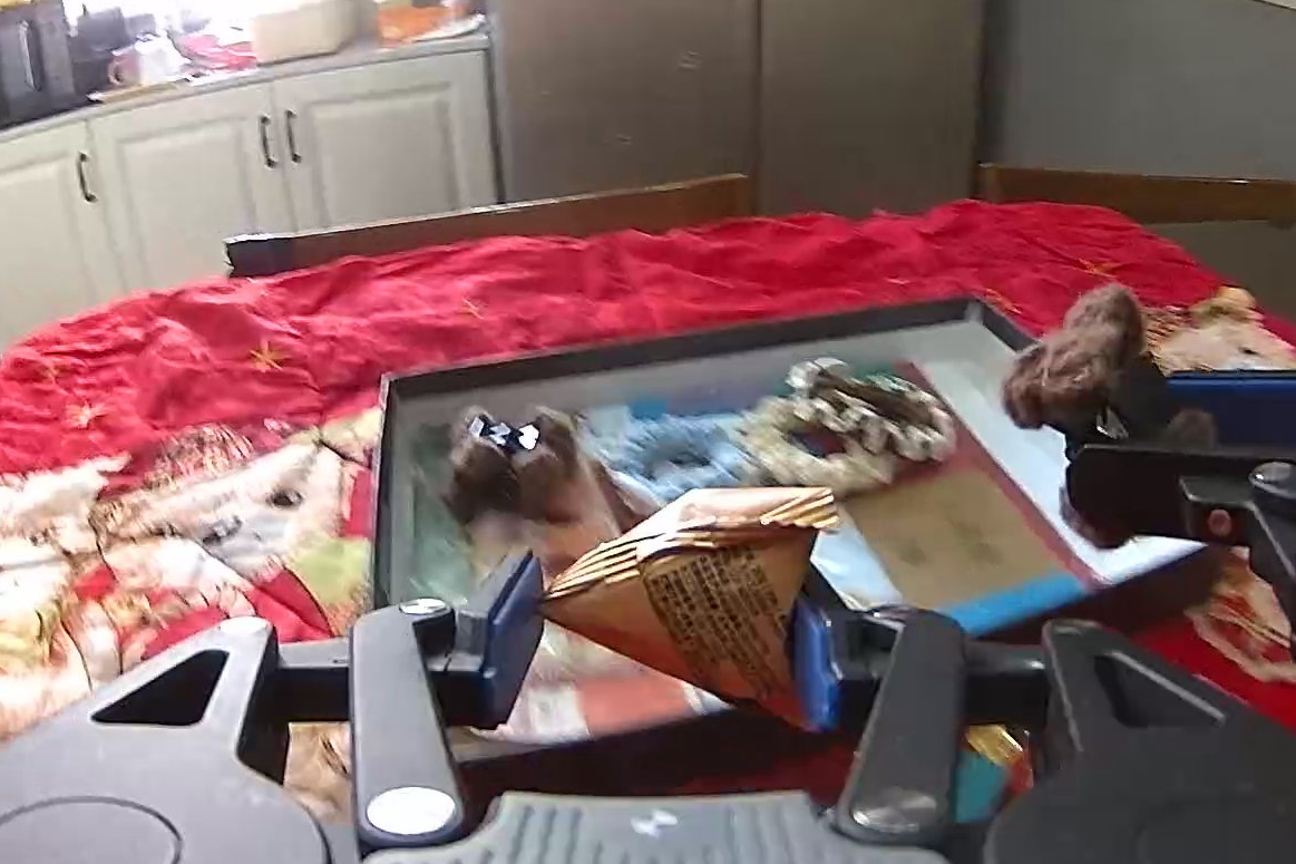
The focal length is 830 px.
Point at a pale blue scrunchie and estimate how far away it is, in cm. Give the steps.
Position in the image: (669, 455)
Edge pixels: (609, 472), (734, 441)
Span in pixels = sqrt((734 - 609)^2 + (472 - 441)^2) = 129 px
True span ≈ 5.7 cm
Distance = focal length * true span / span in pixels = 830 * 5.7 / 129 = 36.7 cm
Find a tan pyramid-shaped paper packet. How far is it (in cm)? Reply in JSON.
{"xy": [694, 591], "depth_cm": 13.5}
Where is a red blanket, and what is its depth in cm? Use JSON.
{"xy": [75, 526], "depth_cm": 33.2}
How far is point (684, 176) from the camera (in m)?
1.449
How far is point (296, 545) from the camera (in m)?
0.331
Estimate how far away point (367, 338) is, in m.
0.483
